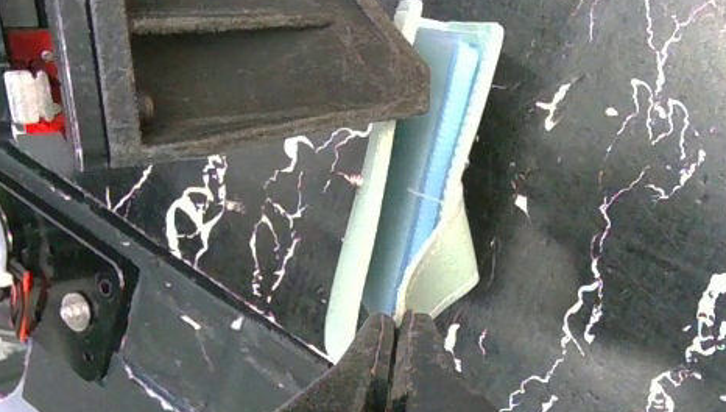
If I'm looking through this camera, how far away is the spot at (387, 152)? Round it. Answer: 0.19 m
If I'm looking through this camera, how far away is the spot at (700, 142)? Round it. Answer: 0.20 m
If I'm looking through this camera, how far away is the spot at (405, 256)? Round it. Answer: 0.19 m
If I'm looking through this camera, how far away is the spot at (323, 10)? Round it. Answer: 0.15 m
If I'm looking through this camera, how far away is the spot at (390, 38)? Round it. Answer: 0.16 m
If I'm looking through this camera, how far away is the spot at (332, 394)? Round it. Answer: 0.10 m
